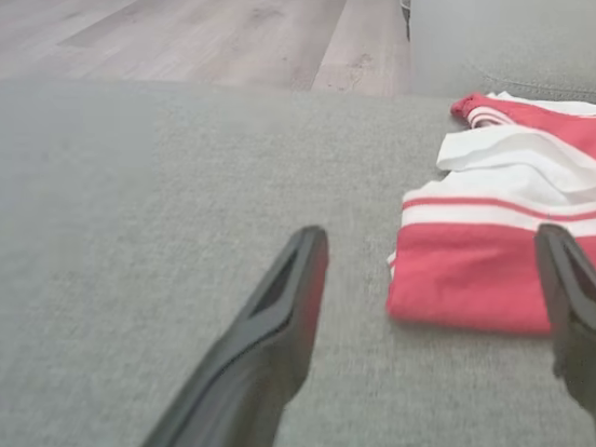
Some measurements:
How do pixel (233, 346) and pixel (108, 112) compare, which is closer to the camera?
[A] pixel (108, 112)
[B] pixel (233, 346)
B
I need to know: is pixel (137, 217) over 10 cm from the camera?
[A] Yes
[B] No
A
Camera-to-pixel (57, 186) range?
[A] 28.7 cm
[B] 14.5 cm
A
I'm trying to figure out how much farther back pixel (293, 7) is than pixel (420, 438). Any idea?
[A] 526.3 cm
[B] 370.6 cm
[C] 183.8 cm
[D] 261.0 cm
C
Pixel (423, 124) is how far from the camera?
[A] 33.2 cm
[B] 16.8 cm
A
